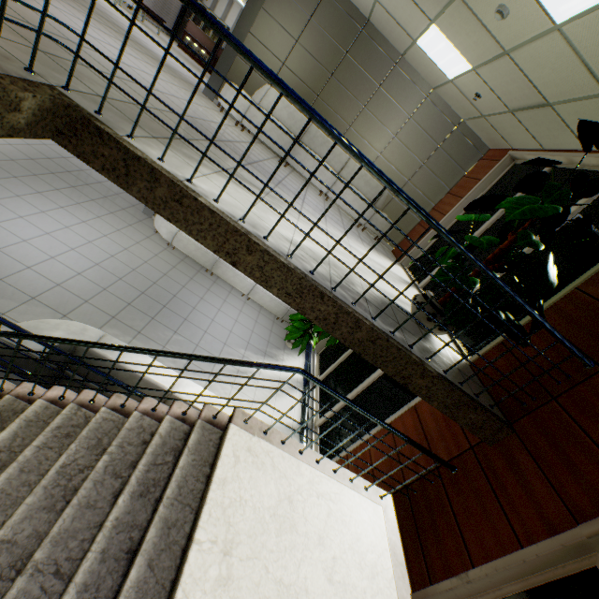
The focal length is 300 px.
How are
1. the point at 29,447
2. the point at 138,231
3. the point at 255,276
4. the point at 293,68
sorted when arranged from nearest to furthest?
the point at 255,276 < the point at 29,447 < the point at 293,68 < the point at 138,231

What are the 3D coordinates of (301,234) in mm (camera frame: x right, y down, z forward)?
(27, -753, 3465)

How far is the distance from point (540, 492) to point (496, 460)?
18.1 inches

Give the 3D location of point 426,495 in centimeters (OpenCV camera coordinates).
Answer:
(149, 231, 353)

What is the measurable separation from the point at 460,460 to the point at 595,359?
172 centimetres

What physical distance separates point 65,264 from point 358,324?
5660 millimetres

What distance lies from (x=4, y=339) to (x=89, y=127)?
9.49 ft

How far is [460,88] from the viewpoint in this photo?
5863mm

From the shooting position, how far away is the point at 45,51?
2457mm

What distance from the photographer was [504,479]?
2.97 metres

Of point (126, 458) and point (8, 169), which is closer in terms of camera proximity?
point (126, 458)

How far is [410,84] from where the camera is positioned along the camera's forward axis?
6.80 m

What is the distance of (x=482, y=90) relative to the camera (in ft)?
17.6

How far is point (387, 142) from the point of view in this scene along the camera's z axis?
7348 millimetres

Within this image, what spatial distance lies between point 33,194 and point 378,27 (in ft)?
26.3

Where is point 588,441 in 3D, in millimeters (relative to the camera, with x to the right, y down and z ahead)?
(2527, 1241, 2621)

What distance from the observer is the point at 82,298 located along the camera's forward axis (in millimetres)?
5219

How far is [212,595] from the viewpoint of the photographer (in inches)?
81.1

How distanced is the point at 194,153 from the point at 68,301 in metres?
3.71

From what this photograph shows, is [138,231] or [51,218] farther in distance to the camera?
[138,231]

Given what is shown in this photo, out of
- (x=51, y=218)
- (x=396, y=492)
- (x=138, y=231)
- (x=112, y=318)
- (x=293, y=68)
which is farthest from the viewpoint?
(x=138, y=231)

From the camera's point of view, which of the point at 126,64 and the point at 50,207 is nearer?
the point at 126,64

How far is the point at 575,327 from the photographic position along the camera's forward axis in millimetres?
3266
